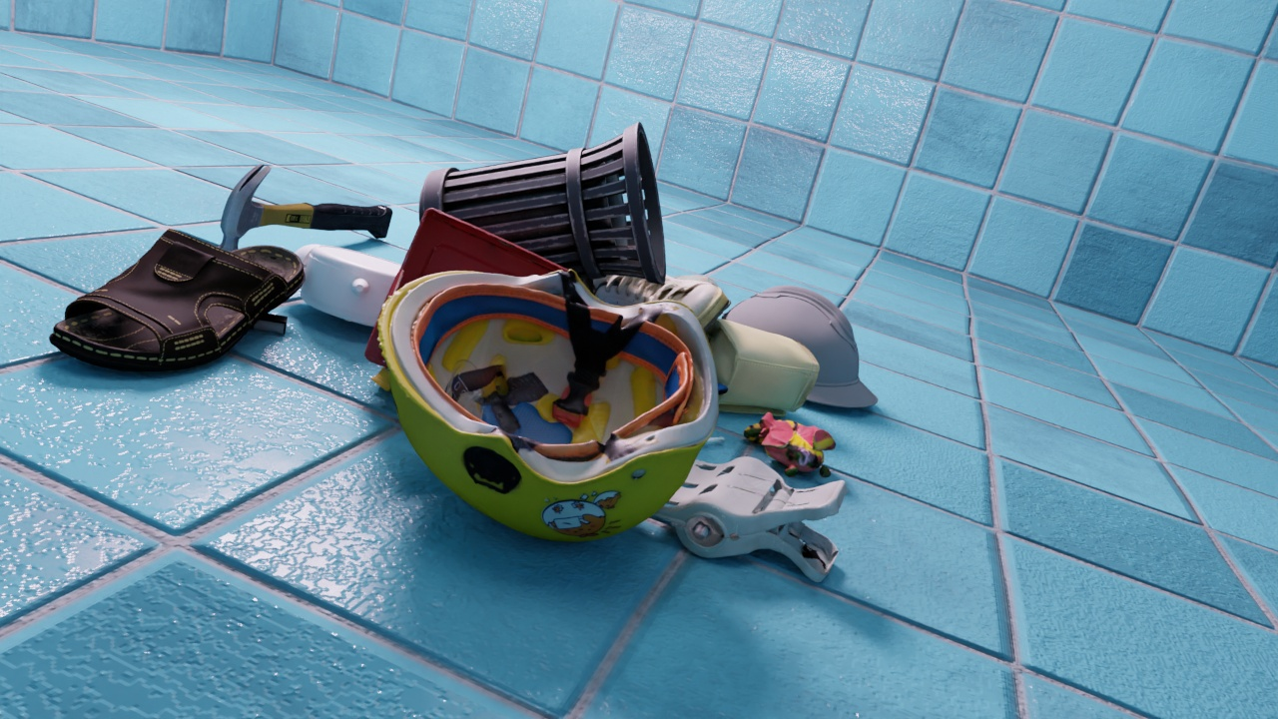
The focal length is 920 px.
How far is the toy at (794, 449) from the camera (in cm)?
90.0
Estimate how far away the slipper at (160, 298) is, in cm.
80.2
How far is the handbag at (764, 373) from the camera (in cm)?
102.7
